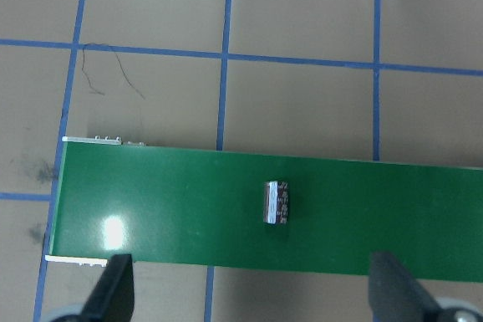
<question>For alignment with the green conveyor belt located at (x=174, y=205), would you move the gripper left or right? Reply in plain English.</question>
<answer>Measured against the claw, the green conveyor belt located at (x=174, y=205) lies left.</answer>
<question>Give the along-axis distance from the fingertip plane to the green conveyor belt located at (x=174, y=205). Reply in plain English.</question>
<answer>The fingertips would draw even with the green conveyor belt located at (x=174, y=205) after a forward move of 34 centimeters.</answer>
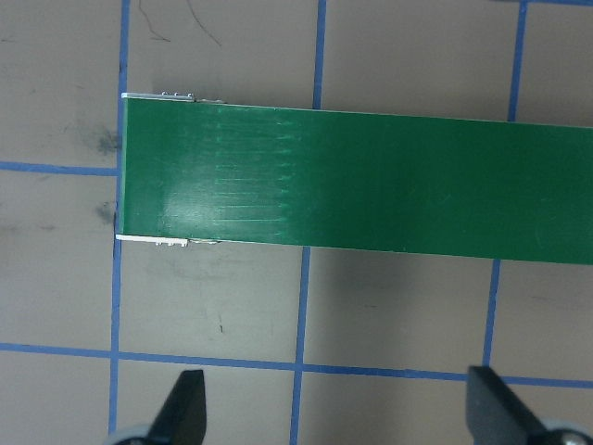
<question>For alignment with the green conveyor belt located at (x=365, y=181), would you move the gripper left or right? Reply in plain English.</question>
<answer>Measured against the claw, the green conveyor belt located at (x=365, y=181) lies right.</answer>
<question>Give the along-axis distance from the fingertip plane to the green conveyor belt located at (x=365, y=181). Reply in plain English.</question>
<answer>The fingertips would draw even with the green conveyor belt located at (x=365, y=181) after a forward move of 32 centimeters.</answer>
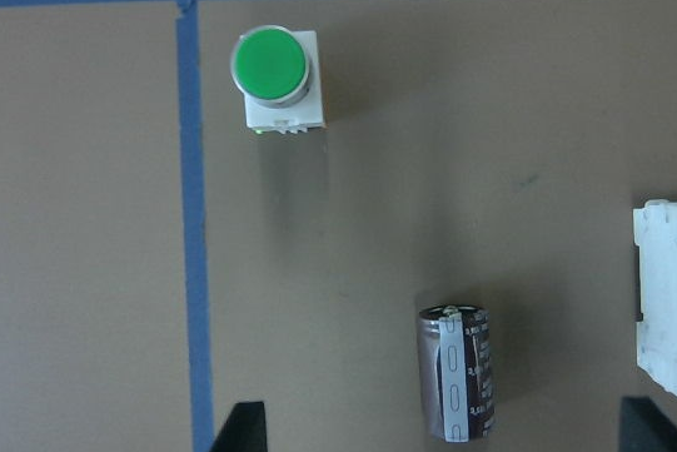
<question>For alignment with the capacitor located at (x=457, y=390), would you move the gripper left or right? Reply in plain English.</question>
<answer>Measured against the claw, the capacitor located at (x=457, y=390) lies right.</answer>
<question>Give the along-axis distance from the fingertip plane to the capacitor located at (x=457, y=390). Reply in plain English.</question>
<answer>The fingertips would draw even with the capacitor located at (x=457, y=390) after a forward move of 9 centimeters.</answer>
